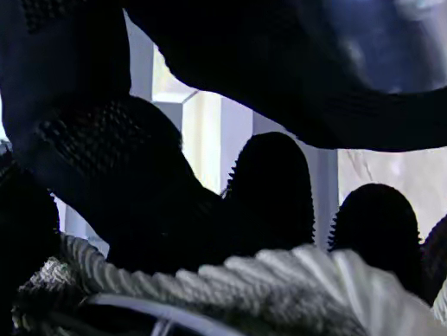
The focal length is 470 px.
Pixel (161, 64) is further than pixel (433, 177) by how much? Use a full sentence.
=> From the viewpoint, pixel (161, 64) is farther than pixel (433, 177) by approximately 15.2 cm.
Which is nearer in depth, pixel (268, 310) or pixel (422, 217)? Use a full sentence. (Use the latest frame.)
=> Looking at pixel (268, 310) and pixel (422, 217), the camera sits closer to pixel (268, 310).
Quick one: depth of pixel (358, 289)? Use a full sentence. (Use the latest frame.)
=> Along the camera's viewing axis, pixel (358, 289) is 7.6 cm out.
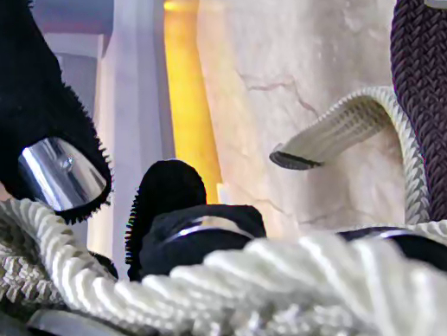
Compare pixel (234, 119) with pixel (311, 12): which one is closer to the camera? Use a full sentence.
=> For pixel (234, 119) versus pixel (311, 12), closer to the camera is pixel (311, 12).
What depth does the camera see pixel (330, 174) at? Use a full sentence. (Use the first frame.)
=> Relative to the camera, pixel (330, 174) sits at a depth of 48.7 cm.
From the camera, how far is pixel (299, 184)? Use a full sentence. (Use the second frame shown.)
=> The image puts pixel (299, 184) at a depth of 39.7 cm.
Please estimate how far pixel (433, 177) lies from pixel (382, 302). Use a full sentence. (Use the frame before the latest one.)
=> Pixel (382, 302) lies at a distance from pixel (433, 177) of about 26.9 cm.
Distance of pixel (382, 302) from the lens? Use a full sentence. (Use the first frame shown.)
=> The depth of pixel (382, 302) is 7.4 cm.
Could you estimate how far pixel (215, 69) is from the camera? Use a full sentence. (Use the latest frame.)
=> Pixel (215, 69) appears at a camera distance of 71.3 cm.
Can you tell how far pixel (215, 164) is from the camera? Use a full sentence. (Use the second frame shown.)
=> The z-distance from the camera to pixel (215, 164) is 67.5 cm.
